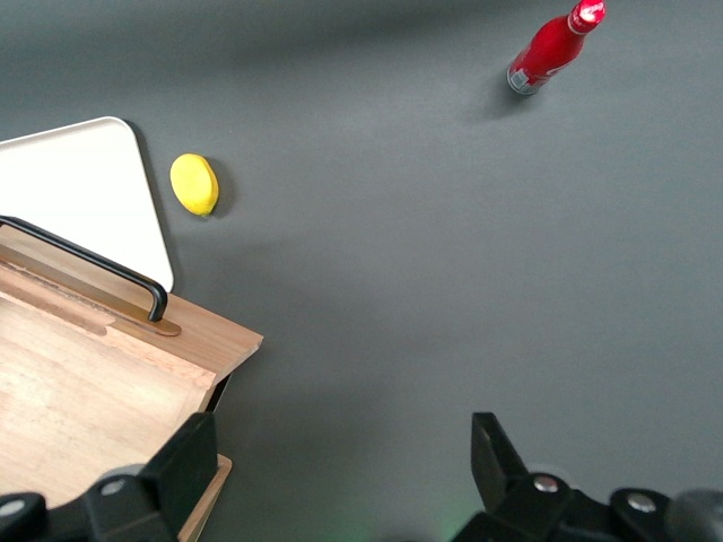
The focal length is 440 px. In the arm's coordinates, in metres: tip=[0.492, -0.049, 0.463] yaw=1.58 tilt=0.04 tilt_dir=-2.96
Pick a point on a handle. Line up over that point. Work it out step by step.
Handle: at (139, 279)
Going straight down, the gripper lands at: (364, 278)
Gap right in the image ~ -0.164 m
Gap up in the image ~ 0.035 m
Image right, in the arm's axes = (cos(yaw), sin(yaw)) = (cos(1.58), sin(1.58)) = (-0.009, 1.000)
Image up, in the arm's axes = (-sin(yaw), cos(yaw)) = (-1.000, -0.009)
Move = gap right * image right + gap up * image up = -0.164 * (-0.009, 1.000) + 0.035 * (-1.000, -0.009) = (-0.034, -0.164) m
Target = tip + move = (0.492, -0.049) + (-0.034, -0.164) = (0.458, -0.213) m
Length of the move = sqrt((-0.034)**2 + (-0.164)**2) = 0.167 m
Lined up before moving (within 0.02 m)? 0.167 >= 0.02, so no
